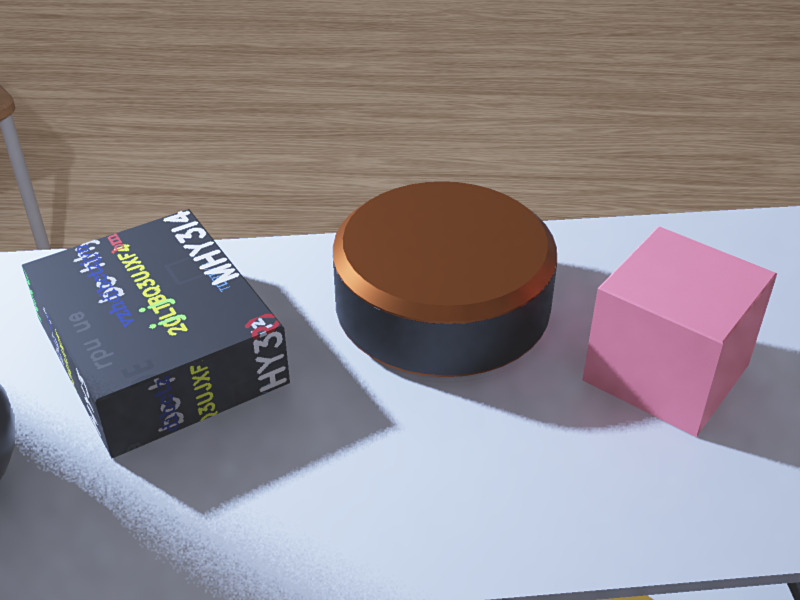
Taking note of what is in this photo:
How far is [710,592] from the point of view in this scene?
0.560 m

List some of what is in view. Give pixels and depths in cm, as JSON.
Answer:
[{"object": "box", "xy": [156, 329], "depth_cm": 34.3}]

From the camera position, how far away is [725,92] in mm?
2915

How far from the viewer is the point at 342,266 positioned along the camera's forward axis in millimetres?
363

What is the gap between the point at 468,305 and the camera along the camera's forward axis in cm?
34.4

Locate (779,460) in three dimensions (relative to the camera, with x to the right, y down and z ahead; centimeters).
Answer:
(12.9, 5.4, 33.6)

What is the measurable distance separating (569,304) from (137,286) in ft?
0.550

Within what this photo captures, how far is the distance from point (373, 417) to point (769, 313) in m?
0.165

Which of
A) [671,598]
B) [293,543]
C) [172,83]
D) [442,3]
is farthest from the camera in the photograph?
[442,3]

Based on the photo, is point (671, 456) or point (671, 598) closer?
point (671, 456)

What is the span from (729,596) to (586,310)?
0.839 ft

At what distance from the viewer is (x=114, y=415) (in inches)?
12.81

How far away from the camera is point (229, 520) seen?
31.7cm

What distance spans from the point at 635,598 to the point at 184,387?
0.323 metres

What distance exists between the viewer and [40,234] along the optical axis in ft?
7.050

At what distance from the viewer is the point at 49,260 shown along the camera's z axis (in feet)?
1.223

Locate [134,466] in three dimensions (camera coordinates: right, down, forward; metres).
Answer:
(-0.090, 0.056, 0.334)

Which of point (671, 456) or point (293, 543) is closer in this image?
point (293, 543)
